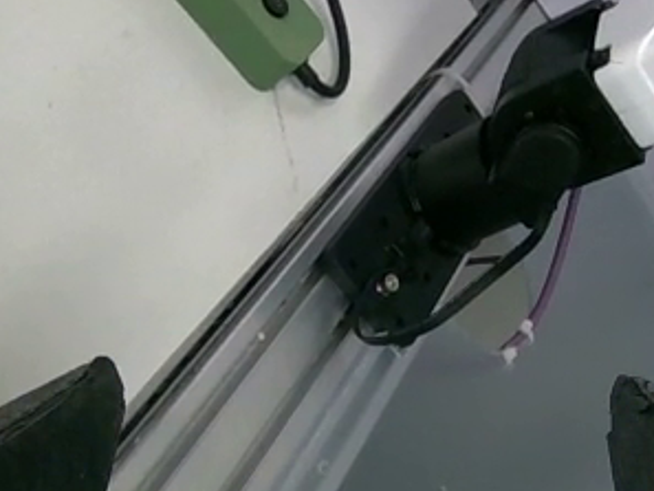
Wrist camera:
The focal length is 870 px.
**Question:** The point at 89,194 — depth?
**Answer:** Around 374 mm.

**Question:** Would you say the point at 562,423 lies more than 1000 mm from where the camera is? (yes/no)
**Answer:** No.

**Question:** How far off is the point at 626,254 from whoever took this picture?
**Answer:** Around 683 mm.

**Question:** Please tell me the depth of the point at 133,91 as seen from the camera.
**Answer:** Around 408 mm.

